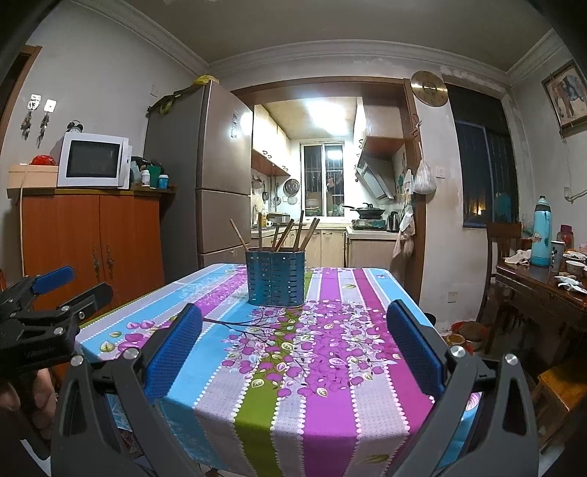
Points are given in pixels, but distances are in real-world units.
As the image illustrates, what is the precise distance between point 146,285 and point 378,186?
8.558ft

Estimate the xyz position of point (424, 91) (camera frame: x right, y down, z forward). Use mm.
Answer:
(1081, -1256, 1323)

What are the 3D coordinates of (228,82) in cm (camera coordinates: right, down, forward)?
(-63.3, -153.4, 168.2)

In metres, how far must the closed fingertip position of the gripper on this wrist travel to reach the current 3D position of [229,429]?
0.21

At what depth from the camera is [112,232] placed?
78.3 cm

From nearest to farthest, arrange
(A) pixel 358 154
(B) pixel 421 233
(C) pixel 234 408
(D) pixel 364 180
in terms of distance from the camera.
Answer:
(C) pixel 234 408
(B) pixel 421 233
(A) pixel 358 154
(D) pixel 364 180

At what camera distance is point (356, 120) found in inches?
103.66

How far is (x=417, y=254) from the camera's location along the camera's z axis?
5.060 feet

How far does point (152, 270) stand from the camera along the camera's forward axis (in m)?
1.05

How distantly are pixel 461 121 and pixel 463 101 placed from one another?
269mm

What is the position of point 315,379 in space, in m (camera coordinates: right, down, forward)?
(0.030, 0.196, 0.279)

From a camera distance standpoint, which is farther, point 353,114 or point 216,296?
point 353,114

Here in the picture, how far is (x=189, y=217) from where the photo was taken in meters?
1.14

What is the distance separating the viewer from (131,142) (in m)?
1.13

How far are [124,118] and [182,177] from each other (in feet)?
2.27

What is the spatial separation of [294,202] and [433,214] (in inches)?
105.69

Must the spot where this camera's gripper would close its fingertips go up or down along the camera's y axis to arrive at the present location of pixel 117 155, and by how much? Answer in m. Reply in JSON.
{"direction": "up", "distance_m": 0.435}

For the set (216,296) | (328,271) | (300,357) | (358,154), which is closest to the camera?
(300,357)

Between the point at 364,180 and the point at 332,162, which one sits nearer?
the point at 364,180

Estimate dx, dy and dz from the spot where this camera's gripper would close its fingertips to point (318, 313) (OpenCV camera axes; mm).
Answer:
(55, 129, 378)

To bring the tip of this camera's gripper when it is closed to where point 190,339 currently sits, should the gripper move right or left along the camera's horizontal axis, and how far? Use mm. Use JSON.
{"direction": "left", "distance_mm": 55}

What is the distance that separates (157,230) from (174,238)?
0.13 metres

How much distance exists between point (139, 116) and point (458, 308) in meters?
2.92

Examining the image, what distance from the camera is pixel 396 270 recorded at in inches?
72.24

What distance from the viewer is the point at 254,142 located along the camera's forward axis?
221.3 centimetres

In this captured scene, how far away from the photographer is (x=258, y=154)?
2425mm
